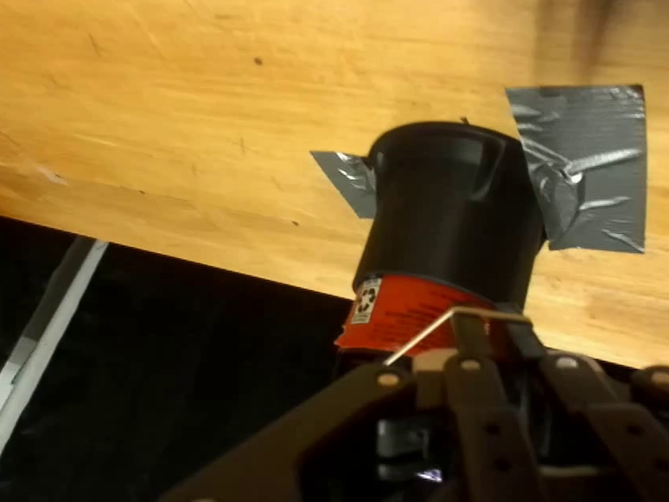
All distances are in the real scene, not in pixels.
dist the point at <375, 252> to the point at <224, 449>: 588 mm
the point at <305, 416> z-depth: 108 mm
lens-to-point at <12, 328> distance: 878 mm
direct distance the point at <386, 80>–the point at <305, 416>: 165 mm
spatial distance the point at <12, 328> to the point at <513, 301>: 829 mm
farther item, the point at <375, 252> vs the point at <224, 449>: The point at <224, 449>
farther object (the point at <632, 262> | the point at <513, 301>): The point at <632, 262>
depth at the point at <386, 80>: 237 mm
